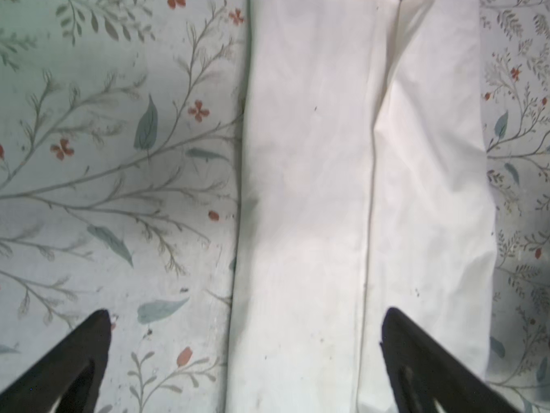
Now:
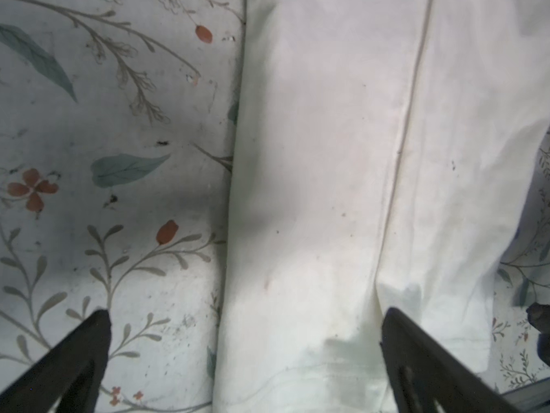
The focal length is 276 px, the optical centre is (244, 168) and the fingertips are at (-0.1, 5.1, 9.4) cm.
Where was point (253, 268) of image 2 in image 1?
[247, 389]
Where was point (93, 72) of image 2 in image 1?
[144, 248]
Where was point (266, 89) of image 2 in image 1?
[254, 253]
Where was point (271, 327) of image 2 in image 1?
out of view
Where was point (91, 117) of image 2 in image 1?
[140, 276]
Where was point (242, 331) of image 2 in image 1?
out of view
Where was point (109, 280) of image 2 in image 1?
[141, 395]
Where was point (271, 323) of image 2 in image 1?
out of view
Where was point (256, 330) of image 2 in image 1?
out of view
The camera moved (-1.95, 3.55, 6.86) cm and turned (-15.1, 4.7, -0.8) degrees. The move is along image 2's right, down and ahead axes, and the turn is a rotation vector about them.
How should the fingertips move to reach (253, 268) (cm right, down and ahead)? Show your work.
Same point in image 1: (247, 389)
Lens distortion: small
Corrected for the turn = (247, 389) rotated by (15.1, -4.7, 0.8) degrees = (223, 289)
Shift in x = 223 - 253 = -30 px
Pixels from centre = 223 - 244 = -21 px
Depth = (focal length × move right - pixels from centre × move ahead) / shift = (276 × (-1.95) - (-21) × 6.86) / (-30) = (-538.2 - (-144.06)) / (-30) = -394.14 / (-30) = 13.1 cm
Right of the camera ≈ 0.4 cm
Down from the camera ≈ 4.5 cm
From the fingertips = (right, down, depth) - fingertips = (0.4, 4.5, 13.1) - (-0.1, 5.1, 9.4) = (0.5, -0.6, 3.7) cm
Between the fingers? no
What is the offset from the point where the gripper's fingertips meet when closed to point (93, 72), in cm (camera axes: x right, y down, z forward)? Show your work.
Same point in image 1: (144, 248)
Lens distortion: small, but non-square pixels can throw off triangulation
Depth by eye ≈ 10.9 cm
Right of the camera ≈ -6.0 cm
Down from the camera ≈ -3.5 cm
From the fingertips = (right, down, depth) - fingertips = (-6.0, -3.5, 10.9) - (-0.1, 5.1, 9.4) = (-5.9, -8.6, 1.5) cm
Between the fingers? no
